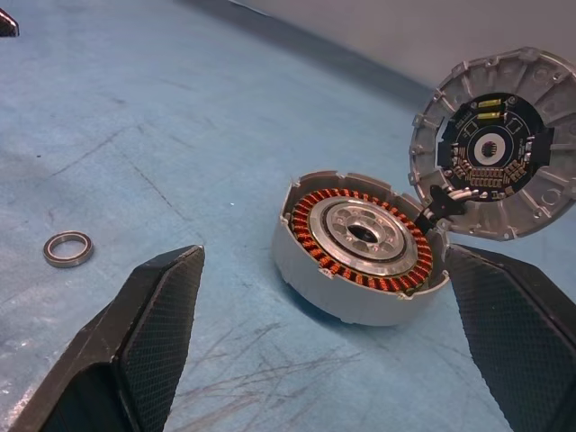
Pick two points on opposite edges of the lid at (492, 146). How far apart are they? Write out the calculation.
Actual span ≈ 9.0 cm
Endpoints: (492, 56), (492, 238)
Apparent span = 238 - 56 = 182 px
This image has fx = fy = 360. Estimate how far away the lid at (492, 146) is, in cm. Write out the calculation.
Depth = focal length × actual span / apparent span = 360 × 9.0 / 182 = 17.8 cm
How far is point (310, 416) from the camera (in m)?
0.144
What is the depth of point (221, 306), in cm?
17.0
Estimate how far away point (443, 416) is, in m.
0.157
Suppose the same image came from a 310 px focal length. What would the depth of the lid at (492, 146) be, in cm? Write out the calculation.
Depth = focal length × actual span / apparent span = 310 × 9.0 / 182 = 15.3 cm
